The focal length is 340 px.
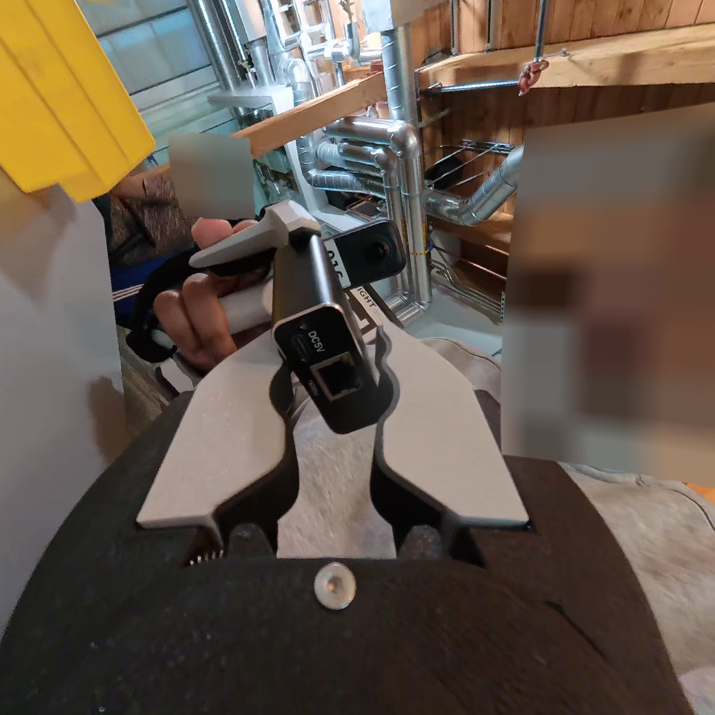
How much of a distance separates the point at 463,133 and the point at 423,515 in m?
3.838

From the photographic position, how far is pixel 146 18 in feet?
15.609

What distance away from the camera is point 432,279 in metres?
3.768

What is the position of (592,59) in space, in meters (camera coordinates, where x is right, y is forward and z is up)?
(1.222, 1.837, 1.560)

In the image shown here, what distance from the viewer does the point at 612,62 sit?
1786mm

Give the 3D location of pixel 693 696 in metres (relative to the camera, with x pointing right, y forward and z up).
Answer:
(0.175, 0.192, -0.176)

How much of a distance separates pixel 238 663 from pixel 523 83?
104.20 inches

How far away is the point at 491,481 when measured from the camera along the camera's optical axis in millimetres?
71

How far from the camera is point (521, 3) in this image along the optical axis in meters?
2.274

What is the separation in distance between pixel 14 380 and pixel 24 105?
0.741 feet

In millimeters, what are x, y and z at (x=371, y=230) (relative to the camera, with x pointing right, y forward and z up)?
(10, 261, 98)

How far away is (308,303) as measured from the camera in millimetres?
99

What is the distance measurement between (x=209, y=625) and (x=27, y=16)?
0.346m

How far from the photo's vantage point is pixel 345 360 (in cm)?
10.6

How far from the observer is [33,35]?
204 millimetres

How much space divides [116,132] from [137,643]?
326 mm

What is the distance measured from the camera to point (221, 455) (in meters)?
0.073

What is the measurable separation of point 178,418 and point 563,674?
0.271 feet
